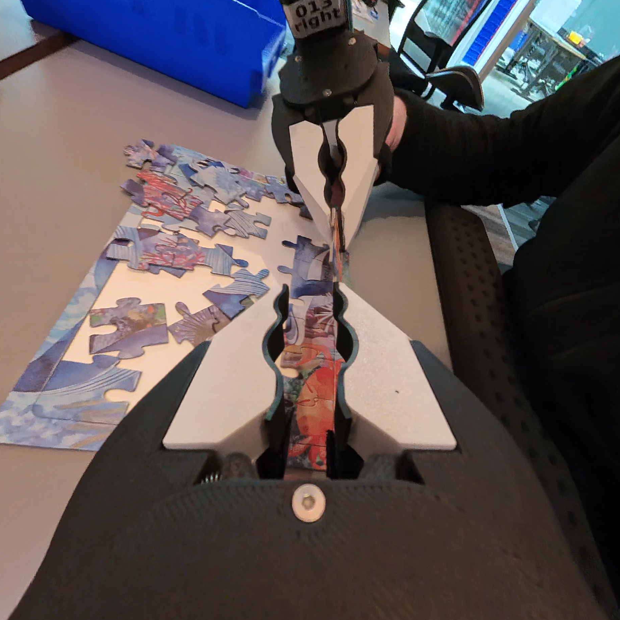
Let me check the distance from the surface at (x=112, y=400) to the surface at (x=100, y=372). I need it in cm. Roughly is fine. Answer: 2 cm
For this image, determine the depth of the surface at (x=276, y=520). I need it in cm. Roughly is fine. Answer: 5 cm
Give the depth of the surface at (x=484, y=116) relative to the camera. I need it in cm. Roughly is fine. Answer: 35 cm
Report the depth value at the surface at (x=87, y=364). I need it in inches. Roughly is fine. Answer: 7 in
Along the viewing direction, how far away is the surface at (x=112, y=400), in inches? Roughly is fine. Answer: 7 in
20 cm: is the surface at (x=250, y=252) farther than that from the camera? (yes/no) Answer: Yes
